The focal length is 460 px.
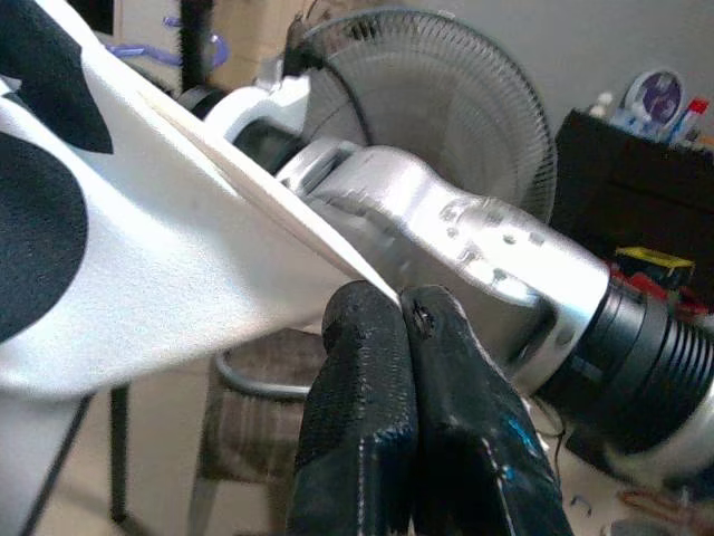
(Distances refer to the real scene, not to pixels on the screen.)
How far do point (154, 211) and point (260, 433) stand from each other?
55.4 centimetres

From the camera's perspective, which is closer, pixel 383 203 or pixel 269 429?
pixel 383 203

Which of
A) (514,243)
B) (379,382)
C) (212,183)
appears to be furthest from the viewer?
(514,243)

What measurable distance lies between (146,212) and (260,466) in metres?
0.580

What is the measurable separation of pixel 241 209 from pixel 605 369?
0.424ft

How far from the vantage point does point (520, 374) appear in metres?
0.152

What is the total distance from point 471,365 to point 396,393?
13 millimetres

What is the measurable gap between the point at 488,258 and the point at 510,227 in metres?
0.016

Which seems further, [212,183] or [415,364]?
[212,183]

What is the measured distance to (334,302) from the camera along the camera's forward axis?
8.7cm

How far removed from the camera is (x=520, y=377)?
0.501ft

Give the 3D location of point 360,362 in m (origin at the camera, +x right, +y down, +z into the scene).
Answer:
(0.000, 0.013, 0.065)

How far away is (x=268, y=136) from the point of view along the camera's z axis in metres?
0.155

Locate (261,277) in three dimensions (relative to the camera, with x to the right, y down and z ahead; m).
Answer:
(-0.023, 0.002, 0.107)

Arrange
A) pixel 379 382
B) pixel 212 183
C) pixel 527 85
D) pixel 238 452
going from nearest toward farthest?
1. pixel 379 382
2. pixel 212 183
3. pixel 527 85
4. pixel 238 452

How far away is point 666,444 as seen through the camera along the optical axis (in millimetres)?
158

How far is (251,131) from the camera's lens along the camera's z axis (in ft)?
0.506

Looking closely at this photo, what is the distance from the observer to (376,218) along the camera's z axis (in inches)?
4.98

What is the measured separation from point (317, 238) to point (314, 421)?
4.0cm

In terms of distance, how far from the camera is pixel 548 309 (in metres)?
0.141

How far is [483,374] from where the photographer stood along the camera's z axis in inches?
2.57

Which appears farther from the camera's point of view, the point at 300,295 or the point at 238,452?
the point at 238,452

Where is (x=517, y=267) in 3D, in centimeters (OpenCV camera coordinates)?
(4.7, -0.1, 13.7)
